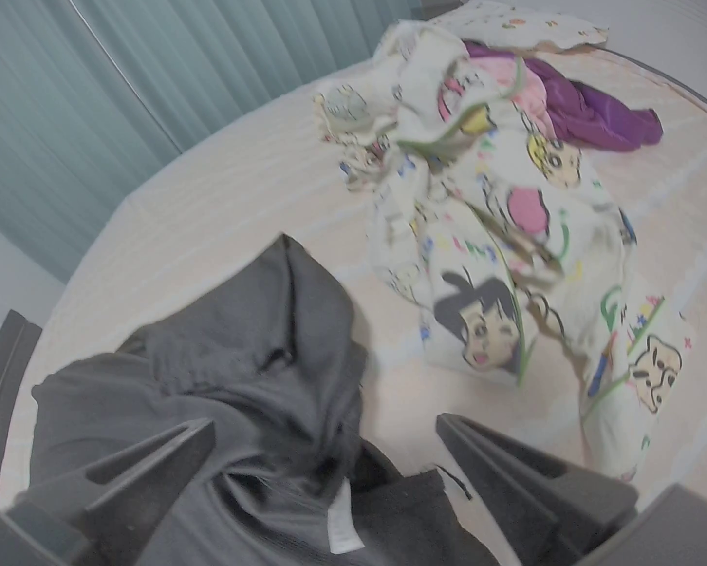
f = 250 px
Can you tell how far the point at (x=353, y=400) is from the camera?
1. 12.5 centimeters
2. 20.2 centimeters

1

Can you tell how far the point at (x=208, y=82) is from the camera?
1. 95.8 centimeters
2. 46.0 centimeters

1

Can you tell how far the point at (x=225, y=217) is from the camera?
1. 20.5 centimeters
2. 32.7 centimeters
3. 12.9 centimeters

2

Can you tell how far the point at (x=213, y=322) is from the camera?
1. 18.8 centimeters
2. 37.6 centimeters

1

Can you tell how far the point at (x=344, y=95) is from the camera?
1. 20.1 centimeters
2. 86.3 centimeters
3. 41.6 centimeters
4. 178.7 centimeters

1

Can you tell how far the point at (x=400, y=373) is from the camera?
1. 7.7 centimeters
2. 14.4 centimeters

2

